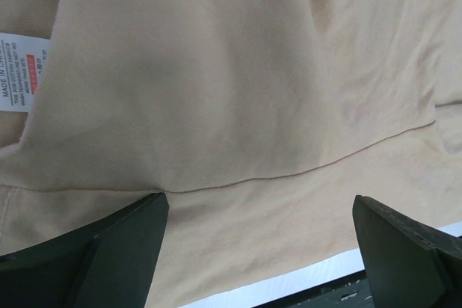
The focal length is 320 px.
**Sideways move to line up with the white neck label located at (4,72), please. Measure in cm. Count left as positive.**
8.2

**Relative to the gripper, how far over to the left or right is the shirt located at (247,94) (cm)? Use signs: + is left.**
0.5

**How far back from the lens is the white neck label located at (4,72) (cm)?**
10.4

**Compute the distance along the gripper's forward axis from the finger tips to the shirt located at (247,94). Measure in cm.**
3.5

